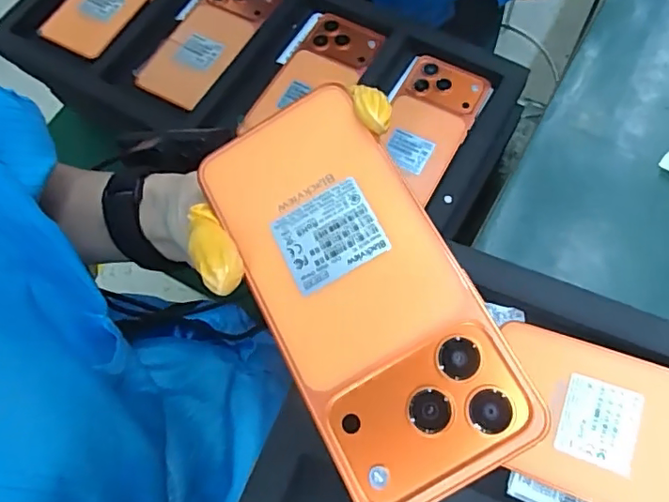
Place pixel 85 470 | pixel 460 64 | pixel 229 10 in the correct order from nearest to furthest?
pixel 85 470
pixel 460 64
pixel 229 10

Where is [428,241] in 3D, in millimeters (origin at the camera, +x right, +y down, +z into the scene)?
(37, -4, 210)

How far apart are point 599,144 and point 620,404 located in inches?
7.11

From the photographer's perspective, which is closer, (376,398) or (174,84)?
(376,398)

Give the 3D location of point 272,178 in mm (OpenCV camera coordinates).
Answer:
(-26, -31, 234)

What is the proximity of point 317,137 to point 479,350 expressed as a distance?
0.360 feet

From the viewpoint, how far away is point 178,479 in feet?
1.331

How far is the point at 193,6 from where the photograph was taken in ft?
1.832

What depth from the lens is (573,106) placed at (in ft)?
1.209

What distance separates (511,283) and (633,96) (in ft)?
0.612

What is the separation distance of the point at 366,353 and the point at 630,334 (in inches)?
6.57

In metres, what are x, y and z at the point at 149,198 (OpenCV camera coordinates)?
(-0.101, -0.029, 0.308)

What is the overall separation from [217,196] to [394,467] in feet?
0.428

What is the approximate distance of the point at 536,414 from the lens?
7.35 inches

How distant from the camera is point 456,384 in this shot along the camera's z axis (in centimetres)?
19.5

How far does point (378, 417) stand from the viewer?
0.202m

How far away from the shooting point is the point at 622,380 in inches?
10.98

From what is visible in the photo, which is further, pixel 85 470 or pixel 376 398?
pixel 85 470

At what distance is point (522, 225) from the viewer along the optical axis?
356 millimetres

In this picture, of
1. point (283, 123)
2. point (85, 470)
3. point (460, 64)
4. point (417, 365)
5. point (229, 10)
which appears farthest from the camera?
point (229, 10)

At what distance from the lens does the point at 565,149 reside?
0.362 m

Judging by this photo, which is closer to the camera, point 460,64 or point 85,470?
point 85,470

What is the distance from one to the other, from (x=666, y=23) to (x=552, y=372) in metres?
0.294
